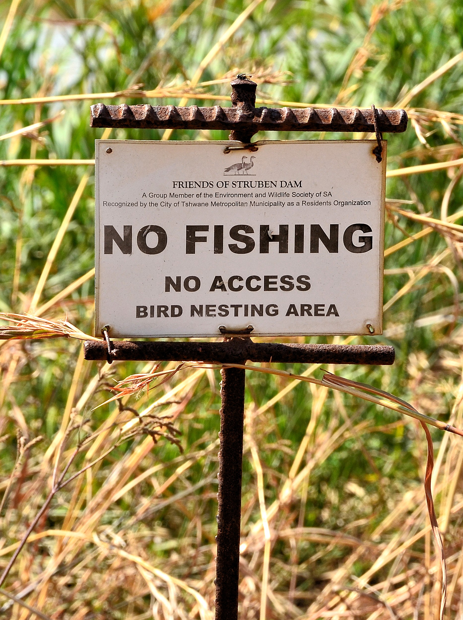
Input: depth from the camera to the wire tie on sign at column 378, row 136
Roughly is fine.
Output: 96 centimeters
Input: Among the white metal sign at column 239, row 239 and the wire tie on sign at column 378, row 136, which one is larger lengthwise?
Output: the white metal sign
